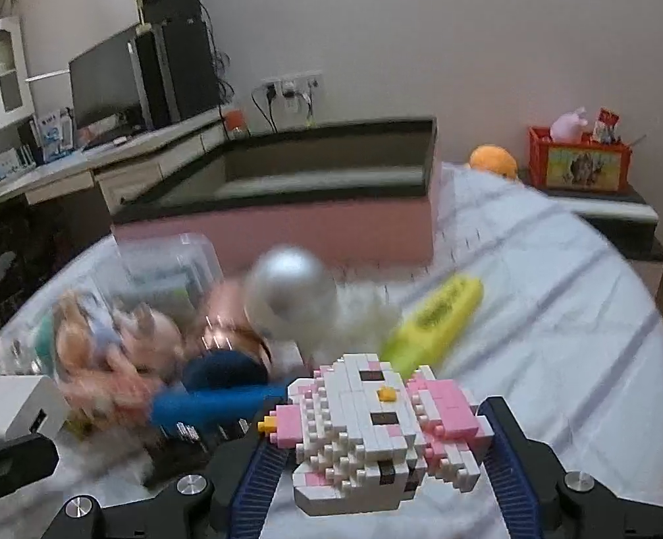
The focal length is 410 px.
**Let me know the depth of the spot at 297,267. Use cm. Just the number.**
17.8

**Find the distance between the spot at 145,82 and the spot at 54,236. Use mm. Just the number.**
1018

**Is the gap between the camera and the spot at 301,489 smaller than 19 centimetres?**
Yes

